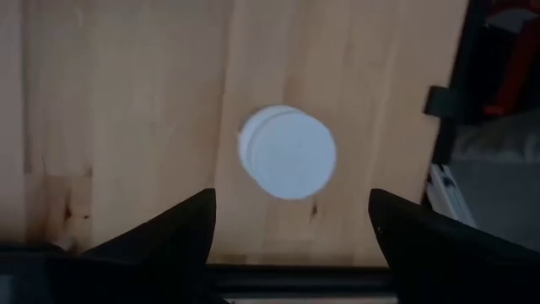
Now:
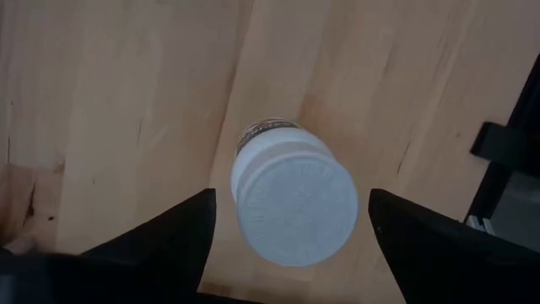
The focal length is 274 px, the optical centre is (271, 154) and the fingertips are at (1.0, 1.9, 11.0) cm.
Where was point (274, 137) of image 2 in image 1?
[267, 112]
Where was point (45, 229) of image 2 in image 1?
[82, 227]
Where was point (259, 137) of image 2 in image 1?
[255, 115]
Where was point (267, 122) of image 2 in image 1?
[260, 106]
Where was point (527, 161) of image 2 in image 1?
[468, 114]
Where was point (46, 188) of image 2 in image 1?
[80, 191]
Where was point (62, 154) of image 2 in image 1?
[90, 160]
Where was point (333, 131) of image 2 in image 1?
[312, 107]
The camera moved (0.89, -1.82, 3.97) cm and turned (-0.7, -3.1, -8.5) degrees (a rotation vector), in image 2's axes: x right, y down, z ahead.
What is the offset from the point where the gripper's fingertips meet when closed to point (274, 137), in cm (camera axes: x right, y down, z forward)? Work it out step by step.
In image 1: (267, 112)
Lens distortion: small
Without the rotation = (267, 112) rotated by (0.7, 3.1, 8.5) degrees = (288, 109)
Disparity in y = 109 - 137 = -28 px
Pixels from centre = 109 - 154 = -45 px
Depth = (focal length * move down - pixels from centre * move ahead) / disparity = (274 * (-1.82) - (-45) * 3.97) / (-28) = (-498.68 - (-178.65)) / (-28) = -320.03 / (-28) = 11.4 cm
Right of the camera = (x - centre x) * depth / focal length = (274 - 271) * 11.4 / 274 = 0.1 cm
Down from the camera = (y - centre y) * depth / focal length = (137 - 154) * 11.4 / 274 = -0.7 cm
From the fingertips = (right, down, depth) - fingertips = (0.1, -0.7, 11.4) - (1.0, 1.9, 11.0) = (-0.9, -2.6, 0.4) cm
If I closed now, would that point be between the fingertips? no
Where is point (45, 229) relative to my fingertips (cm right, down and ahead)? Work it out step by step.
In image 1: (82, 227)
Lens distortion: small
Without the rotation = (82, 227) rotated by (0.7, 3.1, 8.5) degrees = (96, 194)
Disparity in x = 96 - 45 = 51 px
Pixels from centre = 96 - 271 = -175 px
Depth = (focal length * move right - pixels from centre * move ahead) / disparity = (274 * 0.89 - (-175) * 3.97) / 51 = (243.86 - (-694.75)) / 51 = 938.61 / 51 = 18.4 cm
Right of the camera ≈ -15.4 cm
Down from the camera ≈ 5.1 cm
From the fingertips = (right, down, depth) - fingertips = (-15.4, 5.1, 18.4) - (1.0, 1.9, 11.0) = (-16.4, 3.2, 7.4) cm
If I closed now, would that point be between the fingertips? no
